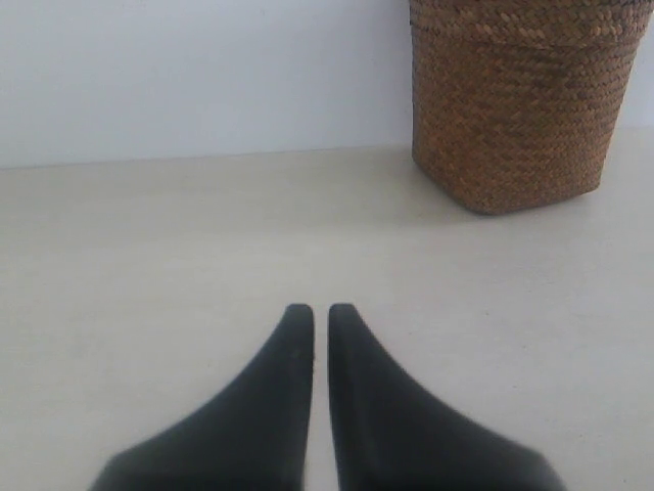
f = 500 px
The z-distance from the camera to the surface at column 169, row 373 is 35.2 cm.
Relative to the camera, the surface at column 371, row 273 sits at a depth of 44.5 cm.
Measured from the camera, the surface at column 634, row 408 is 32.4 cm away.
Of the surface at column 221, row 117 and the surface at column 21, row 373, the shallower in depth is the surface at column 21, row 373.
